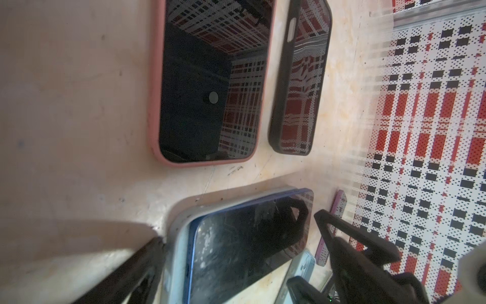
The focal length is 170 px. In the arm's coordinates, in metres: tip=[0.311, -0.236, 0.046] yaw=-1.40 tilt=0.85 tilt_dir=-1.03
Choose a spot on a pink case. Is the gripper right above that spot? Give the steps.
Pink case: at (159, 12)
Going straight down, the gripper lands at: (218, 230)
Error right in the picture ≈ -0.027 m
Error up in the picture ≈ 0.107 m
Picture right, in the arm's axes = (cos(yaw), sin(yaw)) = (cos(-1.40), sin(-1.40)) = (0.170, -0.985)
Picture up, in the arm's axes = (-sin(yaw), cos(yaw)) = (0.985, 0.170)
Move = error right × picture right + error up × picture up = -0.027 × (0.170, -0.985) + 0.107 × (0.985, 0.170) = (0.101, 0.045) m
Target = tip + move = (0.311, -0.236) + (0.101, 0.045) = (0.412, -0.191) m
Distance to move = √(0.101² + 0.045²) = 0.111 m
Lined up (within 0.02 m)? 0.111 ≥ 0.02, so no
